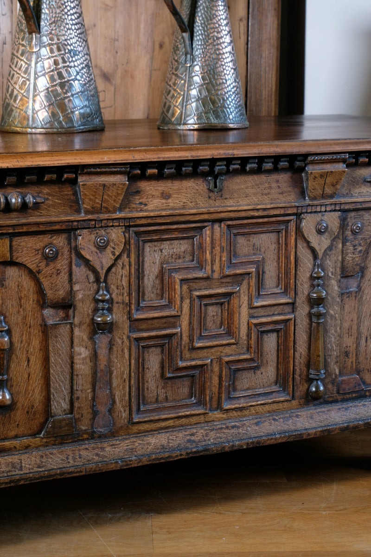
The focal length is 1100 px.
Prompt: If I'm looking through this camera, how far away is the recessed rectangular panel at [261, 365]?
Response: about 6.7 feet

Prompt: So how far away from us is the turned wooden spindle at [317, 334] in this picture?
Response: about 6.7 feet

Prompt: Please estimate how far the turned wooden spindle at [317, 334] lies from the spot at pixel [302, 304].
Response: about 0.2 feet

